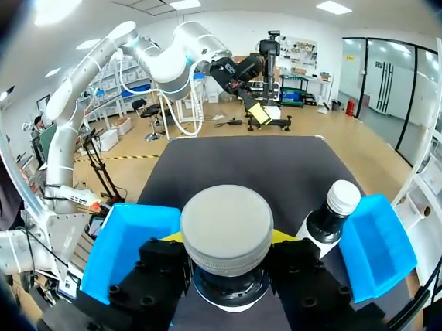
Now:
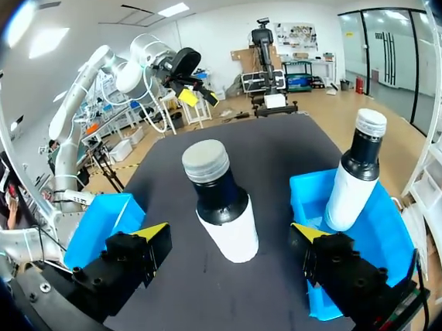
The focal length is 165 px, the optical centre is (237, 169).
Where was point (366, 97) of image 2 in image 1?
[355, 119]
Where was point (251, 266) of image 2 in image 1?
hidden
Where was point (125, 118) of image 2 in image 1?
[114, 106]
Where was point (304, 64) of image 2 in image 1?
[301, 80]
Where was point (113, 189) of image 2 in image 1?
[99, 183]
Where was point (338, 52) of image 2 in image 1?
[336, 73]
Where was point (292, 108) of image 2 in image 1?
[286, 122]
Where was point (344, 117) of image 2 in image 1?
[334, 138]
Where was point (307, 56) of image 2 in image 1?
[305, 73]
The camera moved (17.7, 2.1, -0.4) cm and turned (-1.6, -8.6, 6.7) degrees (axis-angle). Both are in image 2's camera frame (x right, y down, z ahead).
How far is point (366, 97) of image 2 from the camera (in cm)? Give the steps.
Match in image 1: (355, 119)
Lens distortion: too large to triangulate
Depth by eye ≈ 264.6 cm
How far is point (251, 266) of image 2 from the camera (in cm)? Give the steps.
Match in image 1: hidden, so can't triangulate
Depth by eye ≈ 23.0 cm
